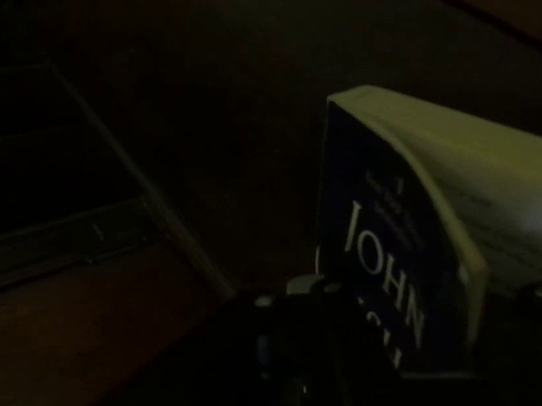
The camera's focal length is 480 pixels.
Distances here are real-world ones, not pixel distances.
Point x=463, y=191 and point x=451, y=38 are 5.9 centimeters apart.
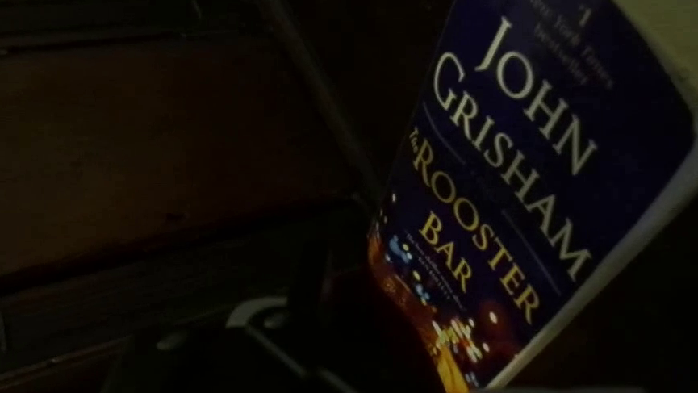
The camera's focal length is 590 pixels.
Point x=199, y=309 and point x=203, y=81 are 15.9 centimeters apart.
